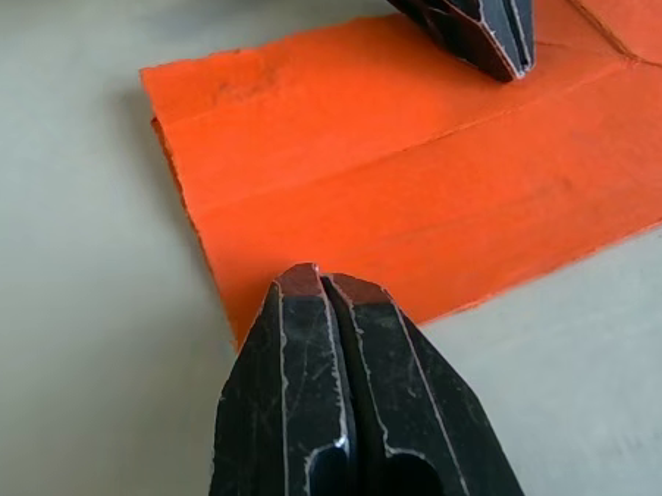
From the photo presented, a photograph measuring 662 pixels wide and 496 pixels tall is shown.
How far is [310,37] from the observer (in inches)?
5.21

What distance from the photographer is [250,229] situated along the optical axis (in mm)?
110

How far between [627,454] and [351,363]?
0.192ft

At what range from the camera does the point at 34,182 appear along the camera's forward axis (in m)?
0.120

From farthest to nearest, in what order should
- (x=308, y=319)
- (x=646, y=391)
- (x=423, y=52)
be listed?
(x=423, y=52) → (x=646, y=391) → (x=308, y=319)

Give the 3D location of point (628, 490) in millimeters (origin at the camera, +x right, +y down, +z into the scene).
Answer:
(48, 39, 97)

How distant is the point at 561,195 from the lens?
0.118 meters

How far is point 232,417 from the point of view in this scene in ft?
0.215

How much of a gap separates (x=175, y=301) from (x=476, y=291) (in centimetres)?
5.7

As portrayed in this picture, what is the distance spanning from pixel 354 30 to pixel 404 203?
0.047 metres

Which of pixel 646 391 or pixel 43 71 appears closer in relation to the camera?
pixel 646 391

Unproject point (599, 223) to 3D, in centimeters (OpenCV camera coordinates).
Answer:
(5.2, -0.5, 11.5)

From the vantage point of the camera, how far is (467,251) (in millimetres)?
111

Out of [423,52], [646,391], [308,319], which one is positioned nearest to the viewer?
[308,319]

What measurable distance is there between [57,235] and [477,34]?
0.096 metres

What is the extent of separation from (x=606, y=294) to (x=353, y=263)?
0.048 meters

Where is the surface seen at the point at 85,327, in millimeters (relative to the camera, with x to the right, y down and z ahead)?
(-46, 15, 105)

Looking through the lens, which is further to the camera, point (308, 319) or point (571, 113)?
point (571, 113)

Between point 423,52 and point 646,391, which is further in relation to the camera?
point 423,52

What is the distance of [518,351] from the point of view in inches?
4.17

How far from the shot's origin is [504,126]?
0.127 metres

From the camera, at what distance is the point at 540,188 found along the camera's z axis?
11.9 centimetres

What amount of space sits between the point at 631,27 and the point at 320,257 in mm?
97
